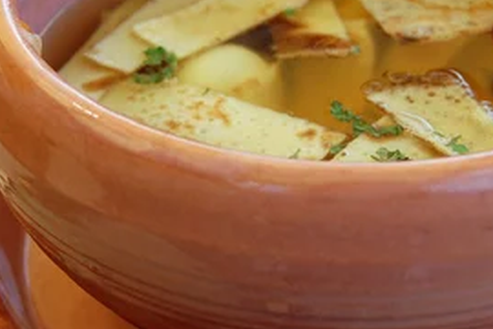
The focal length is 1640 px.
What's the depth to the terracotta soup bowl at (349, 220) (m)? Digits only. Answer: 0.275
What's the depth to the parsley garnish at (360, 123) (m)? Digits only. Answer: 0.344
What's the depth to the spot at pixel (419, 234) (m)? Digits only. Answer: 0.276
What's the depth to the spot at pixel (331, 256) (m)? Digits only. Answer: 0.277
